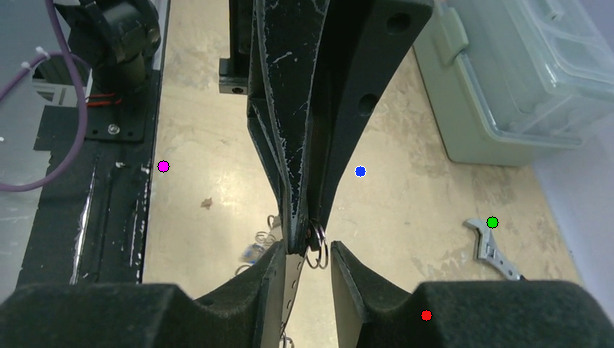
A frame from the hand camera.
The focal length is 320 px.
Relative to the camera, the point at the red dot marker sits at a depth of 1.3 inches.
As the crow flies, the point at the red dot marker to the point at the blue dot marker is 19.0 inches.
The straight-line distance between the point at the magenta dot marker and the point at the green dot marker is 21.3 inches.
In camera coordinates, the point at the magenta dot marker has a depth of 16.5 inches.
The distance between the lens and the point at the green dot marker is 21.6 inches.
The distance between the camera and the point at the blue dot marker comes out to 20.0 inches.
